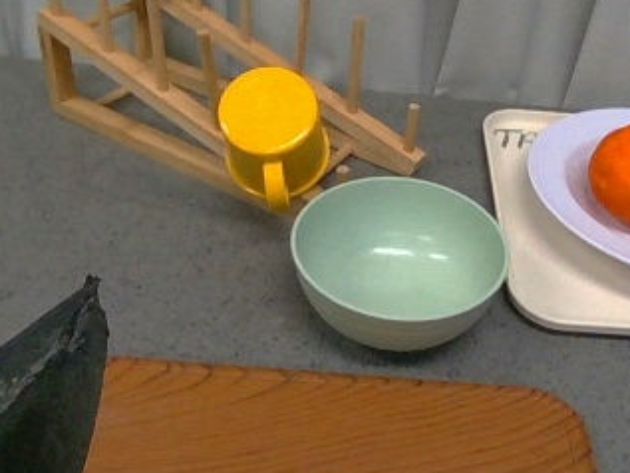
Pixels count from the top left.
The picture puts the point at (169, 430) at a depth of forty-four centimetres.
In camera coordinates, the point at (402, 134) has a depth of seventy-one centimetres.
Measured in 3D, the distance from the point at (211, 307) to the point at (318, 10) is thirty-three centimetres.
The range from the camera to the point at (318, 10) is seventy-three centimetres.
